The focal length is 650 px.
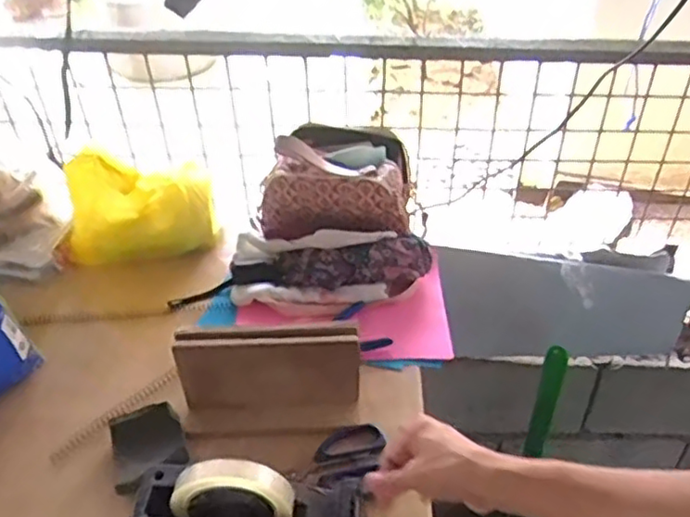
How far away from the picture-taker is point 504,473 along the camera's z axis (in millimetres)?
480

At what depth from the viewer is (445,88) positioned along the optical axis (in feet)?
3.200

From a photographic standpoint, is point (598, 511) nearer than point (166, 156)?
Yes

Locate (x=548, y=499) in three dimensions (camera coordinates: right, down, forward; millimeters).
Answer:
(151, 179, 471)

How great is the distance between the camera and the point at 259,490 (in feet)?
1.836

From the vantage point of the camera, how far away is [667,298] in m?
1.206

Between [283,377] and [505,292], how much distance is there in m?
0.614

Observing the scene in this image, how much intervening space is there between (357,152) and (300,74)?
0.144m

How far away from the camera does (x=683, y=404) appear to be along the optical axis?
143.1cm

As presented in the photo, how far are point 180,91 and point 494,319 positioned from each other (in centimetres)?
71.2

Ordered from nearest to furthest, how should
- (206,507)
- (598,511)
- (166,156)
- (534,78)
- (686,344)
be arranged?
(598,511), (206,507), (534,78), (166,156), (686,344)

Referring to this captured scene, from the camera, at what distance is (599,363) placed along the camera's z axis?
132.3 centimetres

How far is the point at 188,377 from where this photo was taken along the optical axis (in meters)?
0.733

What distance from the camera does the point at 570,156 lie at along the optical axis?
1.065 metres

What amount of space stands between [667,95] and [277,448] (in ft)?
2.640

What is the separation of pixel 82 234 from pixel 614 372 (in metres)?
1.067

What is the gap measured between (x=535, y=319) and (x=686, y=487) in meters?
0.802

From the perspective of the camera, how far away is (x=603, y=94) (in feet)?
3.193

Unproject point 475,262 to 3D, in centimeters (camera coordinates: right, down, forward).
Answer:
(24.2, 0.8, 118.9)

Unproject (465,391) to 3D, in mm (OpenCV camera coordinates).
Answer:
(267, 296, 1424)

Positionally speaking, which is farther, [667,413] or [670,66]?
[667,413]

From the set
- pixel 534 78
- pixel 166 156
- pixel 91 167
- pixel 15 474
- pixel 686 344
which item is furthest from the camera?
pixel 686 344

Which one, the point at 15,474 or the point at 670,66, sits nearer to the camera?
the point at 15,474
